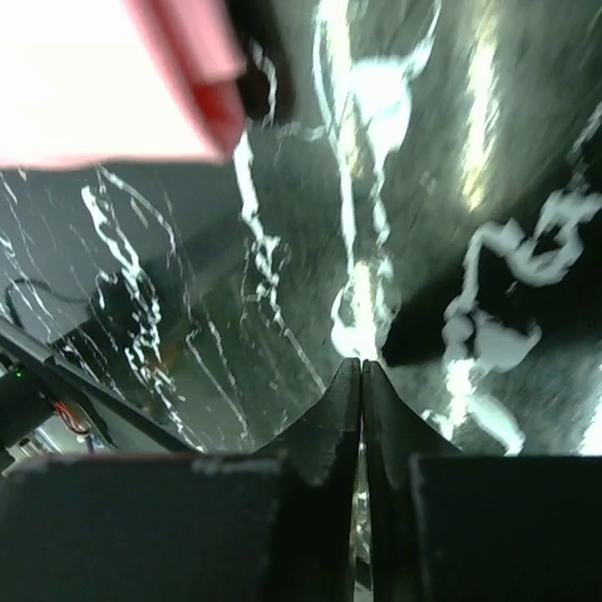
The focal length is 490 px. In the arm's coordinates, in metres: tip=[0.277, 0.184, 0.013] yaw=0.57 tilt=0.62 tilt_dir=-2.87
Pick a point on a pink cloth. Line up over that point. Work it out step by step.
Pink cloth: at (73, 82)
Where the gripper would land: (372, 357)
Gap right in the image ≈ -0.066 m
Gap up in the image ≈ 0.078 m
Image right, in the arm's axes = (cos(yaw), sin(yaw)) = (cos(0.57), sin(0.57)) = (0.842, 0.540)
Image up, in the arm's axes = (-sin(yaw), cos(yaw)) = (-0.540, 0.842)
Move = gap right * image right + gap up * image up = -0.066 * (0.842, 0.540) + 0.078 * (-0.540, 0.842) = (-0.098, 0.030) m
Target = tip + move = (0.277, 0.184) + (-0.098, 0.030) = (0.179, 0.214) m
Length of the move = sqrt((-0.098)^2 + 0.030^2) = 0.102 m
Lined up before the move (within 0.02 m)? 0.102 >= 0.02, so no
